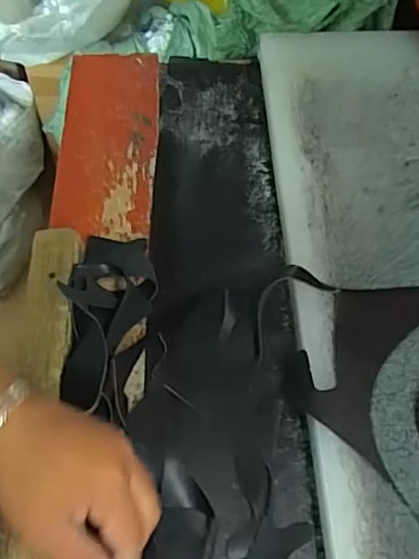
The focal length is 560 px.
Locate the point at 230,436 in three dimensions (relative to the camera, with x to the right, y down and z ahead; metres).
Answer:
(0.018, 0.131, 0.489)

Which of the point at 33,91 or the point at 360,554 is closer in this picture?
the point at 360,554

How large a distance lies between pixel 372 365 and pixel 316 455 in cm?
9.1

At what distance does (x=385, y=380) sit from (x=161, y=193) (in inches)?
11.58

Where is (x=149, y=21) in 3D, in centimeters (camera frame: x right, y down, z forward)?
(-14.9, -64.0, 134.8)

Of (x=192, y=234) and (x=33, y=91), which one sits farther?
(x=33, y=91)

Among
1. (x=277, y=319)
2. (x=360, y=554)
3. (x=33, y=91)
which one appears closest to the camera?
(x=360, y=554)

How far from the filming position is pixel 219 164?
638 millimetres

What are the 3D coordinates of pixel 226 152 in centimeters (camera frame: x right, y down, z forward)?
(1.9, -14.9, 64.8)

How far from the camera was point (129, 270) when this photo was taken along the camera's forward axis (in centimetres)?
52.9

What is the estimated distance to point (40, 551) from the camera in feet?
1.114

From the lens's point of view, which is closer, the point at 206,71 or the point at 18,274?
the point at 206,71

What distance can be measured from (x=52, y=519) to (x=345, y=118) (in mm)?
507

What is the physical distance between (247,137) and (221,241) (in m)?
0.147

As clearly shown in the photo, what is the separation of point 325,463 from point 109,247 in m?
0.277

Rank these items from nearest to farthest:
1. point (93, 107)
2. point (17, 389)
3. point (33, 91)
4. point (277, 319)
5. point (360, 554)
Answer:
1. point (17, 389)
2. point (360, 554)
3. point (277, 319)
4. point (93, 107)
5. point (33, 91)

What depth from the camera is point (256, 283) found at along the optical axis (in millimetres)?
568

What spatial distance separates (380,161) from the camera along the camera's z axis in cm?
60.1

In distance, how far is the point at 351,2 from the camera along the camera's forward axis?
0.663m

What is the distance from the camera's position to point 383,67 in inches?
27.09

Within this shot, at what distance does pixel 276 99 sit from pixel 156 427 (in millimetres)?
401

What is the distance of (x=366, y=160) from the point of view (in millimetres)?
602

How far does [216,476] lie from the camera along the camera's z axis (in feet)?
1.558
